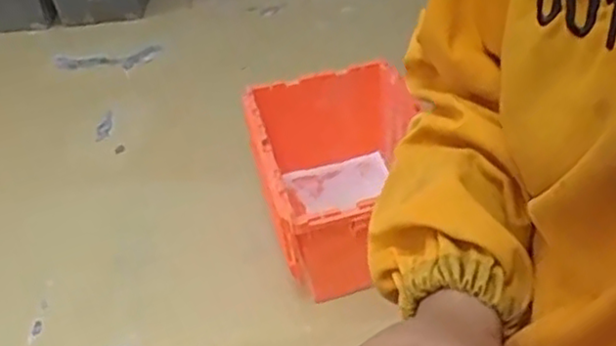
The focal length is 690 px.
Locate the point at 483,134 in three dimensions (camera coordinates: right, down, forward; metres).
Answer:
(0.098, -0.021, 0.380)

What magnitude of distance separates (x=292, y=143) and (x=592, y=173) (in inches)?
75.30

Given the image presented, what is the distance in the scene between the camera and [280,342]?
5.825 feet

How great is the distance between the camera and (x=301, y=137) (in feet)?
7.018

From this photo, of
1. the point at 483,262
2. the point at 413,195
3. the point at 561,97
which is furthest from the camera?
the point at 413,195

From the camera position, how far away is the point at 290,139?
2.125m

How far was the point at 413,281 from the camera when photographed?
34.7 cm

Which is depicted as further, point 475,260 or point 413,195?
point 413,195

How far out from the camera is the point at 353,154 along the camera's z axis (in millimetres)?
2256

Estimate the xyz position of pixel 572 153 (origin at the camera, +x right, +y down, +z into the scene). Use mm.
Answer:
(104, -8, 268)

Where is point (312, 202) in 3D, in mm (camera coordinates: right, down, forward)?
(14, 92, 2121)

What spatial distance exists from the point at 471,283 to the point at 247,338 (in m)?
1.519

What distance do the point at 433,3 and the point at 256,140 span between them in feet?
4.701

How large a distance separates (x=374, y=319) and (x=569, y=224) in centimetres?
159.4

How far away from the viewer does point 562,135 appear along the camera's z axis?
10.61 inches

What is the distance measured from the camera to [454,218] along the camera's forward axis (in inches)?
13.57

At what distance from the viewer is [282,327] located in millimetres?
1785

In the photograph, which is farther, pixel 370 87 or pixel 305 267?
pixel 370 87

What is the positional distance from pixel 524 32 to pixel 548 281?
11.8 centimetres

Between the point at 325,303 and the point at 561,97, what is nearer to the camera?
the point at 561,97

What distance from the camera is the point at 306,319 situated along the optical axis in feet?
5.846

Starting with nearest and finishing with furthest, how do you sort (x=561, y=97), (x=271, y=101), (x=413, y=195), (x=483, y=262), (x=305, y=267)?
1. (x=561, y=97)
2. (x=483, y=262)
3. (x=413, y=195)
4. (x=305, y=267)
5. (x=271, y=101)

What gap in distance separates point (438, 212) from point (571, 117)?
0.106 m
